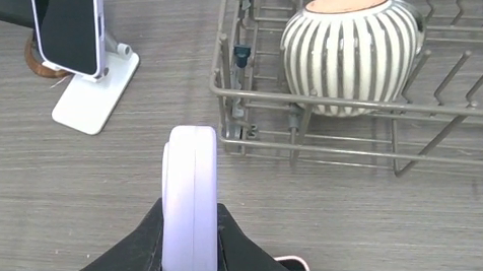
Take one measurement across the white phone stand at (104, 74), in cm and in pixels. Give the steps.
True size: about 10.9 cm
Edge pixels: (72, 128), (123, 43)
Apparent size = sqrt((123 - 72)^2 + (128 - 43)^2) = 99 px
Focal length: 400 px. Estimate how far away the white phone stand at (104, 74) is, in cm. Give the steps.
Depth = focal length * true size / apparent size = 400 * 10.9 / 99 = 44.0 cm
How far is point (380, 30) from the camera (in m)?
0.268
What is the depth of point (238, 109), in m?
0.335
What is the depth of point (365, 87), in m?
0.284
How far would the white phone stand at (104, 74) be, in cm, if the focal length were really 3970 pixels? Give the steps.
Depth = focal length * true size / apparent size = 3970 * 10.9 / 99 = 437.1 cm
